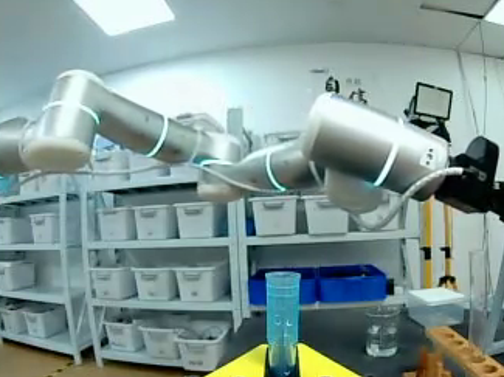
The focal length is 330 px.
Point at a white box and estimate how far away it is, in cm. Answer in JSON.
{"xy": [272, 211], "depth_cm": 197.6}
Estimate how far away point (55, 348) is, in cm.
210.9
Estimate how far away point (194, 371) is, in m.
1.999
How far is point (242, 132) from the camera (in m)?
2.084
